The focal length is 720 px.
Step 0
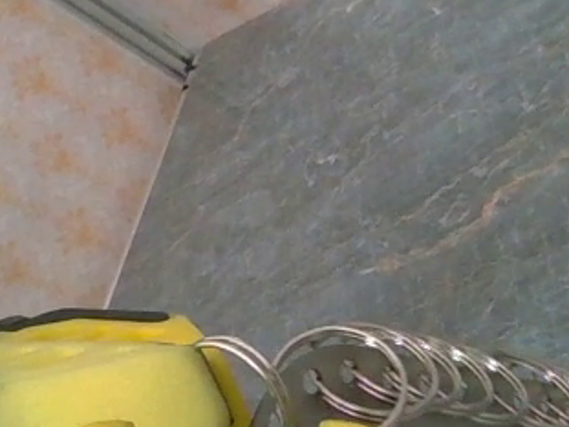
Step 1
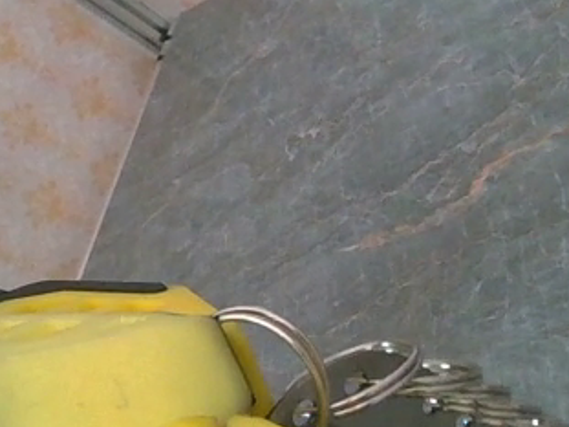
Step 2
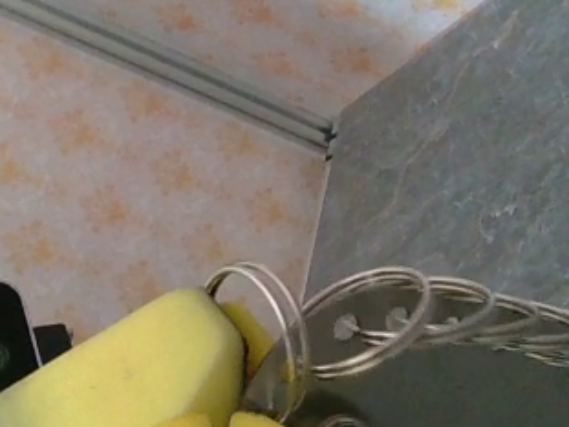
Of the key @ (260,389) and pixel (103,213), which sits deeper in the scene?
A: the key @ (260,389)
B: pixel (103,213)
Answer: B: pixel (103,213)
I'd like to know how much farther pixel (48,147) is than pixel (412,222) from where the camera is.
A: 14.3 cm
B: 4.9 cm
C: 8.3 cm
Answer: A: 14.3 cm
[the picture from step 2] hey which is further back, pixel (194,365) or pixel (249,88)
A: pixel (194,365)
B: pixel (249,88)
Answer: B: pixel (249,88)
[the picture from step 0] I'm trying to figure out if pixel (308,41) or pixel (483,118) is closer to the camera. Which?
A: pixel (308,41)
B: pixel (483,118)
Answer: B: pixel (483,118)
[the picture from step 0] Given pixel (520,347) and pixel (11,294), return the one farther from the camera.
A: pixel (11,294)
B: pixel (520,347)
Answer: A: pixel (11,294)
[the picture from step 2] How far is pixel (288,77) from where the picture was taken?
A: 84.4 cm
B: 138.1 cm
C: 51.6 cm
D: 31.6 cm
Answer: A: 84.4 cm
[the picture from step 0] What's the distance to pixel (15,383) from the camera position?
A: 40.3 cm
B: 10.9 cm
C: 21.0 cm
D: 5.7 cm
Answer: B: 10.9 cm
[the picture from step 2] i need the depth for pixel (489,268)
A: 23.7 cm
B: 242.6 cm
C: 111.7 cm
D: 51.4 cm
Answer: D: 51.4 cm
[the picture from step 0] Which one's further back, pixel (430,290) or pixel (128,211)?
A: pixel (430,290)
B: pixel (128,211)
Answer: B: pixel (128,211)
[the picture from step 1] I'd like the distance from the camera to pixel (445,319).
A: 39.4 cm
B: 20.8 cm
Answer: A: 39.4 cm
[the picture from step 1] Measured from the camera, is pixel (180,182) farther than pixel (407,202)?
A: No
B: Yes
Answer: B: Yes
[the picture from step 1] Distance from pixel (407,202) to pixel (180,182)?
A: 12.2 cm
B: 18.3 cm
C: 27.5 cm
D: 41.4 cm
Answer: C: 27.5 cm
